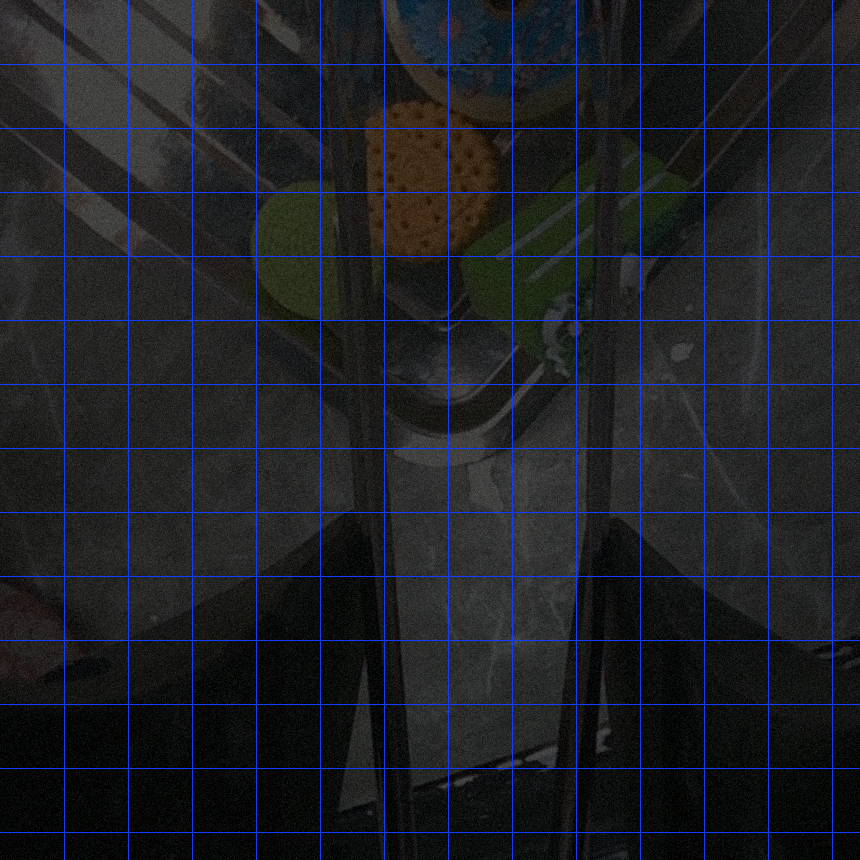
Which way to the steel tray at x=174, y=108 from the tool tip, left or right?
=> Left
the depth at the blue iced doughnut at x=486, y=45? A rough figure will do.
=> About 208 millimetres
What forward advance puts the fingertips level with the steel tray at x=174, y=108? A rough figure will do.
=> About 158 millimetres
